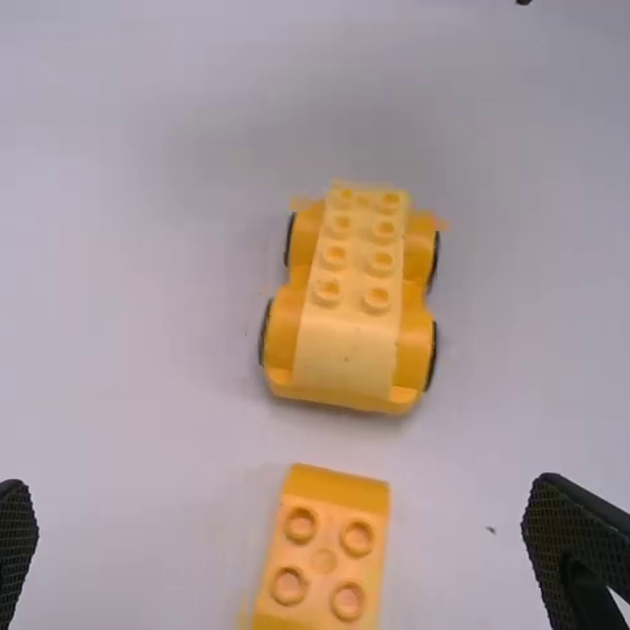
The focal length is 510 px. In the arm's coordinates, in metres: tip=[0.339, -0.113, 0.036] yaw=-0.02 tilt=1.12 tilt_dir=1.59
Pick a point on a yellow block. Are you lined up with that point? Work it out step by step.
Yellow block: at (322, 578)
Going straight down, the gripper lands at: (299, 573)
Error right in the picture ≈ 0.006 m
Error up in the picture ≈ -0.002 m
Picture right, in the arm's axes = (cos(yaw), sin(yaw)) = (cos(-0.02), sin(-0.02)) = (1.000, -0.020)
Picture up, in the arm's axes = (-sin(yaw), cos(yaw)) = (0.020, 1.000)
Move = error right · picture right + error up · picture up = 0.006 · (1.000, -0.020) + (-0.002) · (0.020, 1.000) = (0.006, -0.002) m
Goal = tip + move = (0.339, -0.113) + (0.006, -0.002) = (0.345, -0.115) m
Length of the move = √(0.006² + (-0.002)²) = 0.006 m
Lined up (within 0.02 m)? 0.006 < 0.02, so yes
